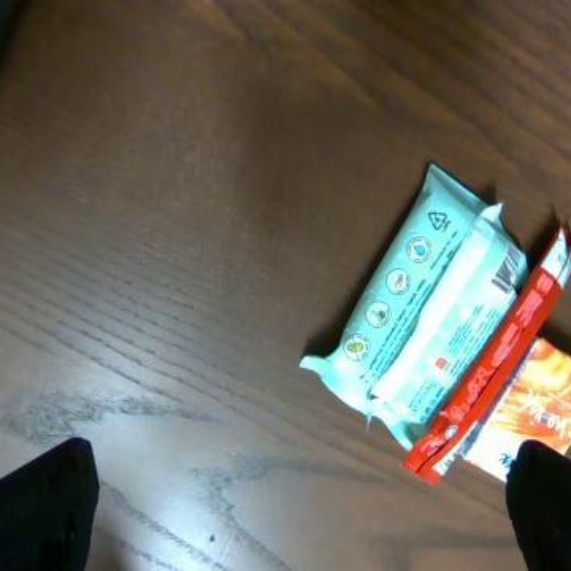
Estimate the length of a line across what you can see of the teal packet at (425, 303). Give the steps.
Actual size: about 12.2 cm
Edges: (356, 408), (489, 207)
Size in the image = sqrt((489 - 356)^2 + (408 - 207)^2) = 241 px
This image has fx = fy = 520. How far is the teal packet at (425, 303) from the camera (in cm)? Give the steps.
Distance from the camera = focal length * actual size / size in the image = 520 * 12.2 / 241 = 26.3 cm
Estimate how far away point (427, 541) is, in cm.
29.3
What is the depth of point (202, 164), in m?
0.257
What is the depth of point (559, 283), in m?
0.265
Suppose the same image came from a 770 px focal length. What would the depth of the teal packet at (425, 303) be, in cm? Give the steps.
Distance from the camera = focal length * actual size / size in the image = 770 * 12.2 / 241 = 39.0 cm
